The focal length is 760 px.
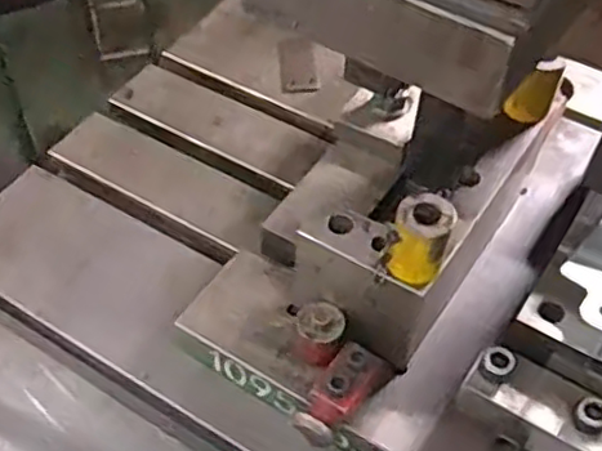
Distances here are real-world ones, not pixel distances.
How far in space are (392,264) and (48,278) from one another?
36.0cm

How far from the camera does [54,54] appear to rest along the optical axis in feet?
7.103

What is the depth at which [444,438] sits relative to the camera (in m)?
0.597

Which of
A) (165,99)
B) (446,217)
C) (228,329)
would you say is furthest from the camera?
(165,99)

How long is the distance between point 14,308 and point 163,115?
272 mm

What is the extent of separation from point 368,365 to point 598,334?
171mm

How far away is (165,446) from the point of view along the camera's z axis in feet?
2.062

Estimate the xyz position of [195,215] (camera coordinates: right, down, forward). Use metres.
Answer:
(-0.109, -0.008, 0.776)

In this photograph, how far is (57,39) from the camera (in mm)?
2159

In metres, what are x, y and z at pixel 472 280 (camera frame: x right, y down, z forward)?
(0.150, 0.051, 0.689)

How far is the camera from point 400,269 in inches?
21.76

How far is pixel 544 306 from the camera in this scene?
23.61 inches

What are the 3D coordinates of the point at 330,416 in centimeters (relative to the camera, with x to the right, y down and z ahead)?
(2.2, 14.9, 58.3)

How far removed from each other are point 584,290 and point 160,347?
35.5cm

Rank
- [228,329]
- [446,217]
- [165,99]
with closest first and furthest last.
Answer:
[446,217] → [228,329] → [165,99]

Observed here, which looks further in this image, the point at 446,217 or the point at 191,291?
the point at 191,291

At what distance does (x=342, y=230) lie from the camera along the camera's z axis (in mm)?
596

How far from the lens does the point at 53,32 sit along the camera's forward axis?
2149mm

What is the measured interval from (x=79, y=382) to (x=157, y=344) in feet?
0.251

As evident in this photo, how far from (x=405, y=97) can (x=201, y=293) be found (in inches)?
11.26

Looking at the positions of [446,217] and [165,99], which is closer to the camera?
[446,217]

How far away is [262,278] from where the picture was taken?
0.695 meters
